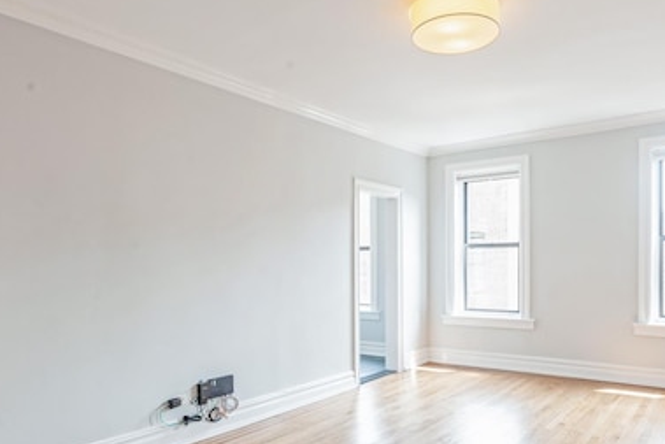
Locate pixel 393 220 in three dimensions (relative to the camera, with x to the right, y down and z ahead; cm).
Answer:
(74, -1, 627)

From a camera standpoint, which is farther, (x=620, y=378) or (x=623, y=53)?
(x=620, y=378)

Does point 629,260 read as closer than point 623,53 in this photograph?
No

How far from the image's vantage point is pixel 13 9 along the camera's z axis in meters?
3.14

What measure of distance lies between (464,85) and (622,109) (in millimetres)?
1782

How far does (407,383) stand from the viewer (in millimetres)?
5471

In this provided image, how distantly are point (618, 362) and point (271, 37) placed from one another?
4499 mm

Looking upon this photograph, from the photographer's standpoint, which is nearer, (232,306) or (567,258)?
(232,306)

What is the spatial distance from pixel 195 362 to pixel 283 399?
969 millimetres

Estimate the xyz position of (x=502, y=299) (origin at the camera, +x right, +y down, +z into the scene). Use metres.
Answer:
(2.04, 0.92, 6.19)

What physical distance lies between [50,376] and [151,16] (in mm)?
2136

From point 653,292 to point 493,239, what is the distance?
1.83m

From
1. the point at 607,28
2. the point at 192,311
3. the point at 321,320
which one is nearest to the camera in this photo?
the point at 607,28

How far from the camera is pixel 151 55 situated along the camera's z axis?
12.3 ft

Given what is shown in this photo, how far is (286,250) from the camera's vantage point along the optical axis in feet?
15.4

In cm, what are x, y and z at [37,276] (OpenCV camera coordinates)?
(-162, 32, 314)

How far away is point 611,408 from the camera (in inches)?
168

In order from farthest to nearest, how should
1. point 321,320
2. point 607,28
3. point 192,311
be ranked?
point 321,320
point 192,311
point 607,28

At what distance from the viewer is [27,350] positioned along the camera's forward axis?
3063 millimetres

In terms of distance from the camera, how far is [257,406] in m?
4.28

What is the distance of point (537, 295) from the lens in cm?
577

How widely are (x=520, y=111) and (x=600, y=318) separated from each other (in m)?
2.30

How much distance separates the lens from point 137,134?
12.1 ft
